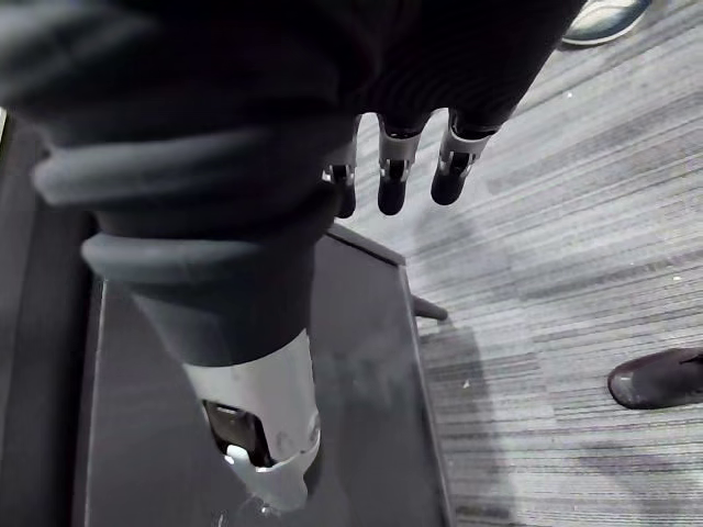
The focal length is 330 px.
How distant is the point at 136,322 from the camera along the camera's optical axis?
0.508ft

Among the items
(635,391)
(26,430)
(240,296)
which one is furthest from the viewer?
(635,391)

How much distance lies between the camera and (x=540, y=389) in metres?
0.552

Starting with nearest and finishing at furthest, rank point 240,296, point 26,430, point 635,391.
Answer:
1. point 240,296
2. point 26,430
3. point 635,391

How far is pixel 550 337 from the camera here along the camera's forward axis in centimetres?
55.6

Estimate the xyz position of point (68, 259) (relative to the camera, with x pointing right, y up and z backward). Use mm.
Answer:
(-115, 7, -139)

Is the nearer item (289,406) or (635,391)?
(289,406)

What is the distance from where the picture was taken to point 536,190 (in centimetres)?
60.5

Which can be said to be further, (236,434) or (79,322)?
(79,322)

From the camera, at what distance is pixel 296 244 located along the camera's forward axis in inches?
2.29

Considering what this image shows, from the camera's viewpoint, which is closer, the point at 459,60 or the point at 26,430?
the point at 459,60

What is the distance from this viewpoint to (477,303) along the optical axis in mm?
635

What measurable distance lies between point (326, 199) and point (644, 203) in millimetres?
655

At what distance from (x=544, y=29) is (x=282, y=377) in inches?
3.43

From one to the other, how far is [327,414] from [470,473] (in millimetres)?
491

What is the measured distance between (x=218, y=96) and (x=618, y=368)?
25.33 inches

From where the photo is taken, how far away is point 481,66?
2.81 inches

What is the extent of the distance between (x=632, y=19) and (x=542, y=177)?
11.72 inches

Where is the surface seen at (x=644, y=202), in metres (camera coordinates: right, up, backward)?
(0.466, 0.114, -0.510)

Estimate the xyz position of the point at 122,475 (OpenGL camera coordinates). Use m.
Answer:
(-0.089, -0.081, -0.133)

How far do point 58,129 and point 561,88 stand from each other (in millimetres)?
783

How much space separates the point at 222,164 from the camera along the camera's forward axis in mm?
45

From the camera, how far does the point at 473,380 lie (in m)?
0.615
